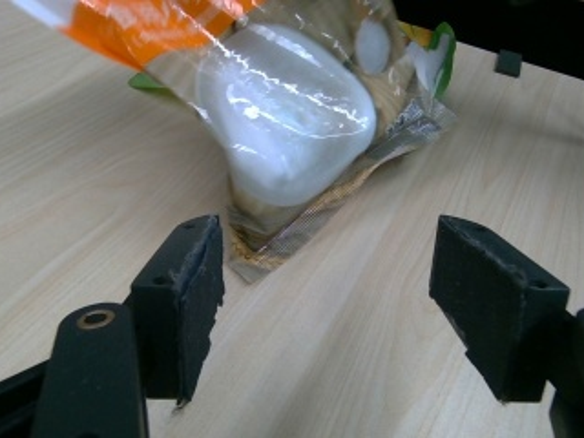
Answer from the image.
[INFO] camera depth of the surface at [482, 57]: 359 millimeters
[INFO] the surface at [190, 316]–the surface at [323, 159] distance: 114 millimeters
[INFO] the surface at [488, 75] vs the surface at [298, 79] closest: the surface at [298, 79]
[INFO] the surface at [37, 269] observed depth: 180 millimeters
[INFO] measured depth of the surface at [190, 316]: 75 millimeters
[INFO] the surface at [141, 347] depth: 71 millimeters
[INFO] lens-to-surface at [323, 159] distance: 174 millimeters
